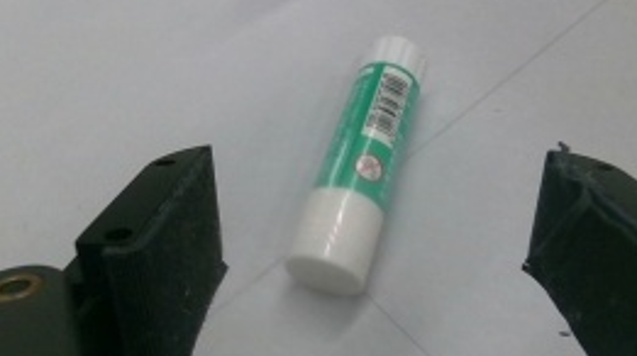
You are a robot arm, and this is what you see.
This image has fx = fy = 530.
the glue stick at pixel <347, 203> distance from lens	16 cm
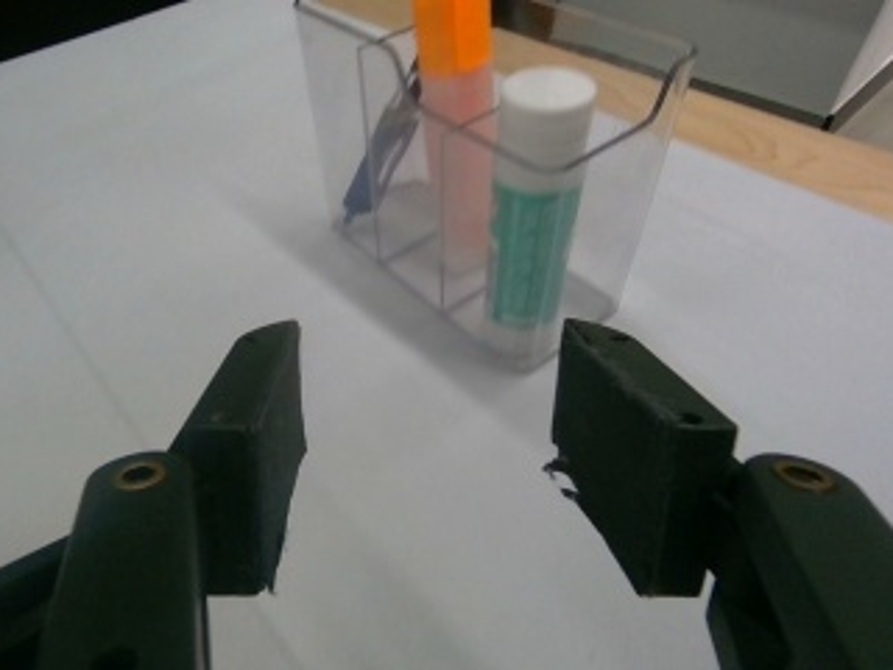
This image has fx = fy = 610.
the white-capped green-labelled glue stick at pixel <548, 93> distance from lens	17 cm
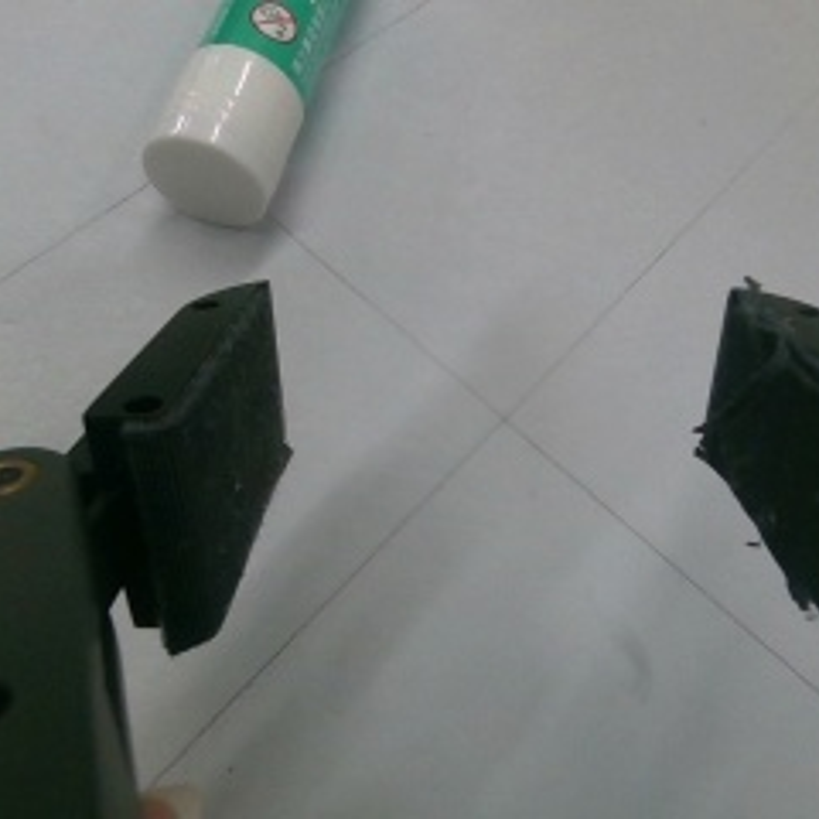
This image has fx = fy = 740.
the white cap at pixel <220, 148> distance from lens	14 cm
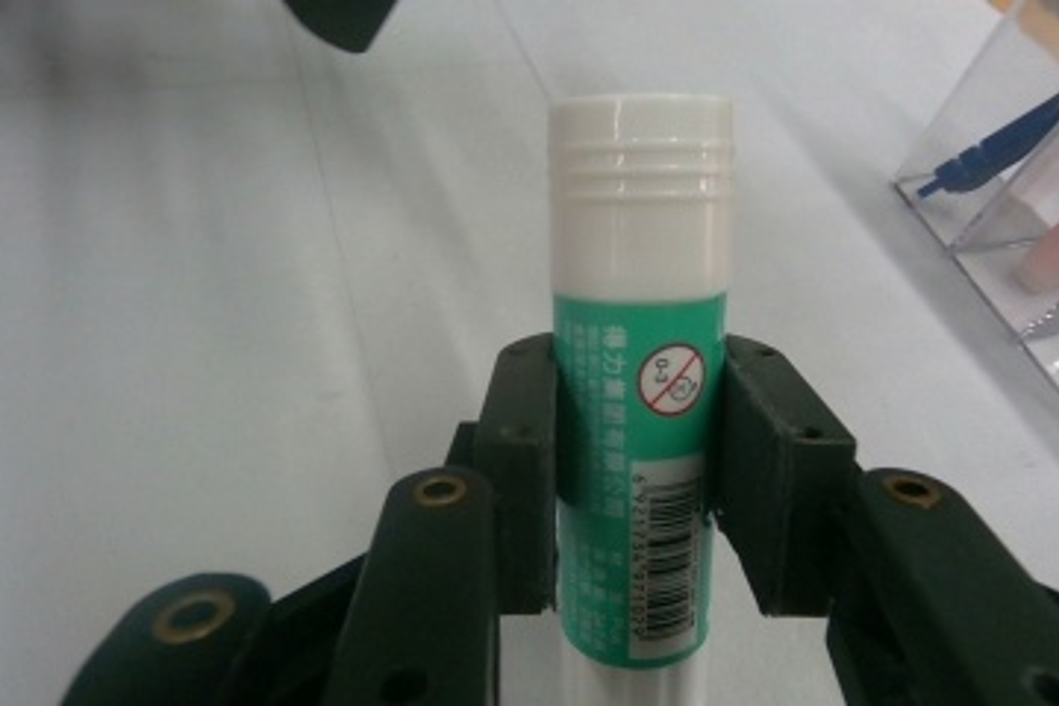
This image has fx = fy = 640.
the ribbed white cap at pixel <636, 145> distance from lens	8 cm
